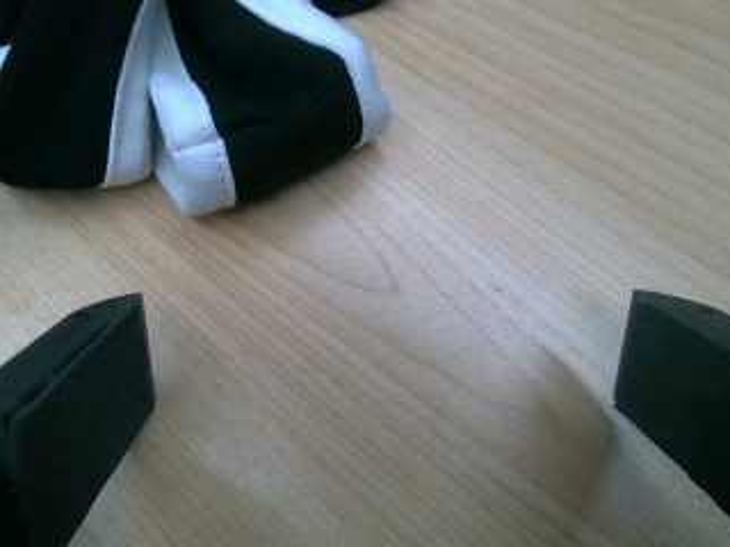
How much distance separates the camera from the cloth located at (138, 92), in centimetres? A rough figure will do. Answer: The depth is 10cm.
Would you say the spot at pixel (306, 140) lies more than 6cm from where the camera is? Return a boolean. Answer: true
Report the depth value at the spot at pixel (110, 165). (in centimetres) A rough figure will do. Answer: Estimated at 10cm.
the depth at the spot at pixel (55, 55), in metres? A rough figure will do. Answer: It's about 0.09m away.
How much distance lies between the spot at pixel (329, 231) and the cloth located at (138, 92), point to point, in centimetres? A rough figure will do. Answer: Estimated: 5cm.
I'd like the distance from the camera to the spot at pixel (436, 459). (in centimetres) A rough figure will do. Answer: Somewhere near 10cm.
